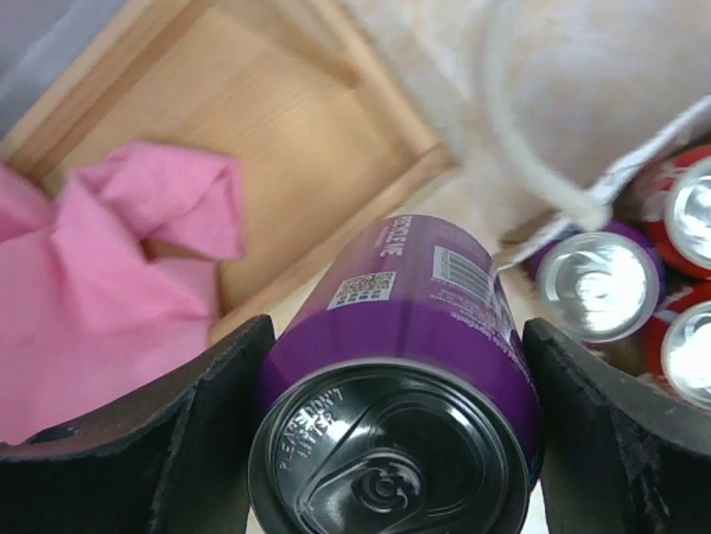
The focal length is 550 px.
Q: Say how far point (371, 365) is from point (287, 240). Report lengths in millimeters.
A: Around 336mm.
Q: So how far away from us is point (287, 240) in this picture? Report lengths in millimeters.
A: Close to 427mm.
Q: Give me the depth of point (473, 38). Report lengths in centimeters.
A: It's roughly 37.2cm from the lens.
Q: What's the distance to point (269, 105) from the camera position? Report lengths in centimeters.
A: About 42.1cm.
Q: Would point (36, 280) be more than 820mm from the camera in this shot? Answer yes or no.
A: no
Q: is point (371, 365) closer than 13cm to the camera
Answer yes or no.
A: yes
